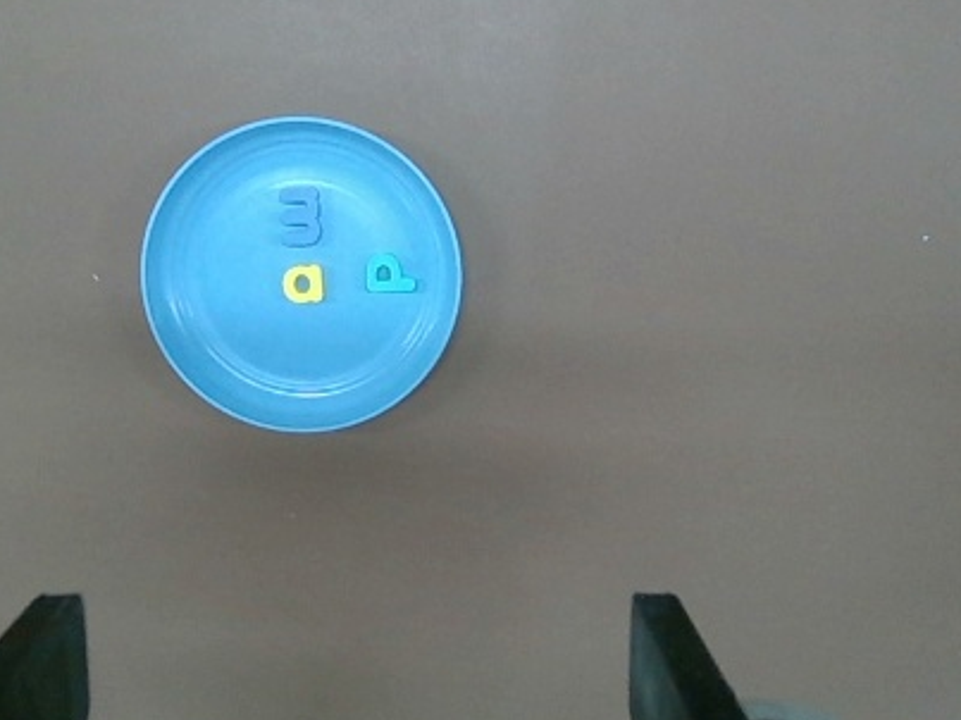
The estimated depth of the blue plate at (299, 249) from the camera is 58.5 cm.
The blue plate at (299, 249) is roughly 19.8 cm across.
